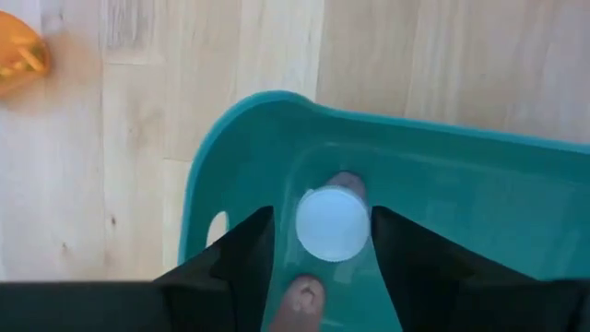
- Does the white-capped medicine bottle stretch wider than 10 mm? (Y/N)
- Y
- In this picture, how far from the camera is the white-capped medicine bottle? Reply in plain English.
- Roughly 103 mm from the viewpoint.
